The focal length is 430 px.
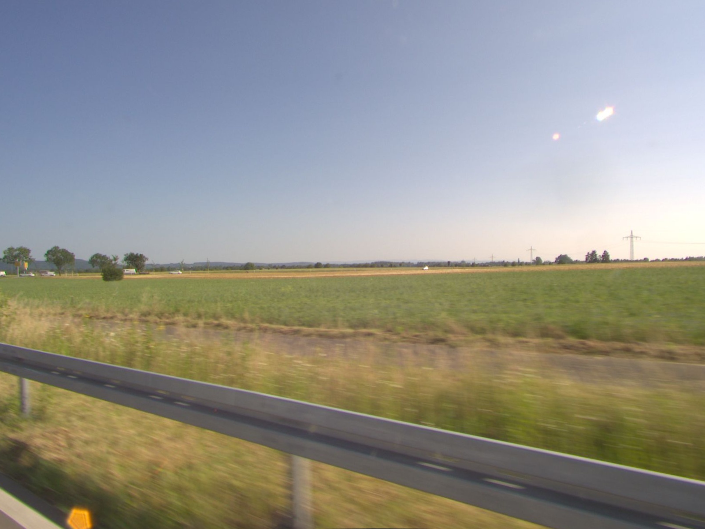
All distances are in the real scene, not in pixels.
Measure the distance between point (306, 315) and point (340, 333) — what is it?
93.7 inches

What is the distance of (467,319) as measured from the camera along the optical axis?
10.7 meters

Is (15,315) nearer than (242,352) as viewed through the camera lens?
No

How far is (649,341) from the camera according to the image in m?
7.93

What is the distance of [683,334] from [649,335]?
61 cm

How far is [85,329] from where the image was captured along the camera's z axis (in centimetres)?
996

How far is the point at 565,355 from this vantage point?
308 inches

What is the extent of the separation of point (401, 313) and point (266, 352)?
22.1 ft

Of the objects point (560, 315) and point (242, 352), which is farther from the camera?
point (560, 315)

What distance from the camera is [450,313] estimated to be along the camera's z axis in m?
12.2

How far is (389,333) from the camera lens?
10550 millimetres

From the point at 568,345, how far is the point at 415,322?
3.87 m

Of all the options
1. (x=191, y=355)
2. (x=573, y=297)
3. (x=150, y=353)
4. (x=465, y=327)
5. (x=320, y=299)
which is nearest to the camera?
(x=191, y=355)

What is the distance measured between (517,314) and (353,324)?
4811mm

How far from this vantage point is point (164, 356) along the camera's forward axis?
697cm

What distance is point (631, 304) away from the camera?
1254 cm

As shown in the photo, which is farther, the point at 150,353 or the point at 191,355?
the point at 150,353

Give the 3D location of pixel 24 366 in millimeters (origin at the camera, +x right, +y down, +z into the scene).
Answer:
(-3371, 1020, 4644)

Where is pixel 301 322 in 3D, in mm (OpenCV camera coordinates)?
(-1549, 1718, 13275)

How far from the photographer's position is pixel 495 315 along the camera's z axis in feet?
34.9

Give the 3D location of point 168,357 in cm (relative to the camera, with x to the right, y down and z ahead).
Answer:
(-276, 135, 664)

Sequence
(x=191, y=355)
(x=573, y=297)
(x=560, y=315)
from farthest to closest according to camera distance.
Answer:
(x=573, y=297)
(x=560, y=315)
(x=191, y=355)

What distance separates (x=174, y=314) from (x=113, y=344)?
29.8 feet
